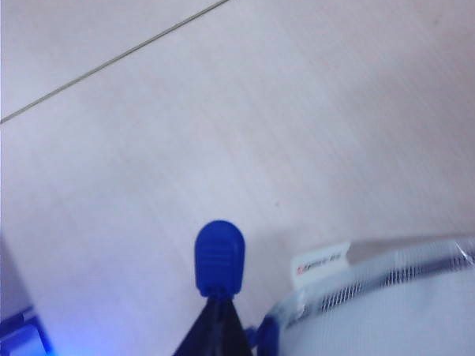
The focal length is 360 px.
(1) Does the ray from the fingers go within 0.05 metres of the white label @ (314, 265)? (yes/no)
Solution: no
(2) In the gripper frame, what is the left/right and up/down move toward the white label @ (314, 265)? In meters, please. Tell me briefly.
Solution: Shift 0.046 metres right and 0.105 metres down.
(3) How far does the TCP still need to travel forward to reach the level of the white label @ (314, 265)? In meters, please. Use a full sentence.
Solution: The along-axis distance from the fingertips to the white label @ (314, 265) works out to 0.113 metres.
